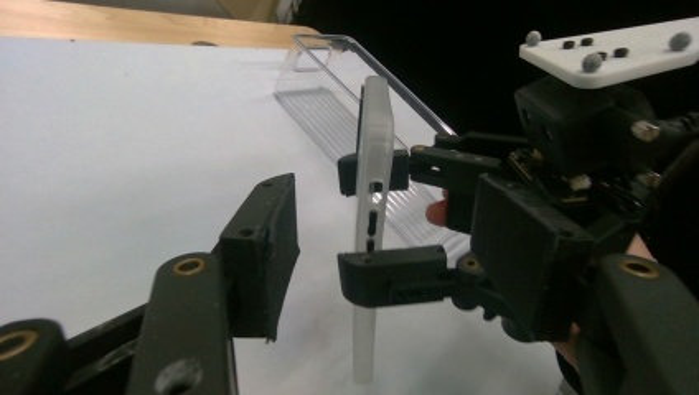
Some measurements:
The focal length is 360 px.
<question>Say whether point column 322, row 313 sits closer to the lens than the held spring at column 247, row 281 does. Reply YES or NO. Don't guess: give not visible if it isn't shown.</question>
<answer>not visible</answer>
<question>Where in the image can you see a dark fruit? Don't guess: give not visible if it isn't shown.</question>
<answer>not visible</answer>
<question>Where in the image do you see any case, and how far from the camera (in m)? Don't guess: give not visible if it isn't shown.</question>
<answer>column 373, row 165, 0.124 meters</answer>
